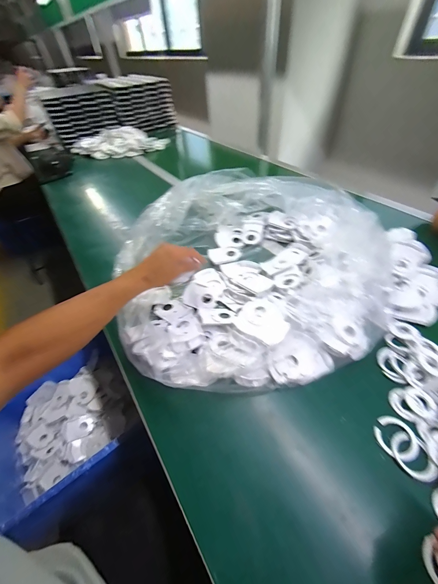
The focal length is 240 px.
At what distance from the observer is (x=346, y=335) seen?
0.412 metres

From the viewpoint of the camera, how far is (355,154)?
69.06 inches

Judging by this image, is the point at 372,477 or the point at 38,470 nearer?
the point at 372,477

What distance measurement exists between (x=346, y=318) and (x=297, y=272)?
15.5 centimetres

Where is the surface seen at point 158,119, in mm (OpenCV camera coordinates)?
(-416, -1187, 1668)

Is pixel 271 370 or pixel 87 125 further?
pixel 87 125

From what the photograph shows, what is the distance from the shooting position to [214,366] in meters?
0.385

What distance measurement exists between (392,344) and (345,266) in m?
0.163

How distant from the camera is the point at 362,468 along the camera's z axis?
32.8 cm

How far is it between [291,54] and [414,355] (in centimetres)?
165.4

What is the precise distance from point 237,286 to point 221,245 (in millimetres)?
166

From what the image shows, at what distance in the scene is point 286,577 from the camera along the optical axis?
0.279m

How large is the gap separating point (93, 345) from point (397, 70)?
210.4cm

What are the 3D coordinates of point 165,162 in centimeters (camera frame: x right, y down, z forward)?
(-31.6, -76.9, 143.3)

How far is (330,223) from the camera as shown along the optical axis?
622 millimetres

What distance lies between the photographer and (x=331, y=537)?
0.944ft

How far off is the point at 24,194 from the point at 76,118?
58.7cm

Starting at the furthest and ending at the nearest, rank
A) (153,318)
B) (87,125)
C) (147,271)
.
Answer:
(87,125)
(153,318)
(147,271)

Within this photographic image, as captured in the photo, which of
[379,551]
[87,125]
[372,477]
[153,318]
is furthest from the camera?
[87,125]

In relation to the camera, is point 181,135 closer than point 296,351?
No

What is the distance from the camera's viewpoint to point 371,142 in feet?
5.425

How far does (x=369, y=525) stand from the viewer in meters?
0.291

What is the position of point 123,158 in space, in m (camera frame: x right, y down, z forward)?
(-0.508, -0.713, 1.287)
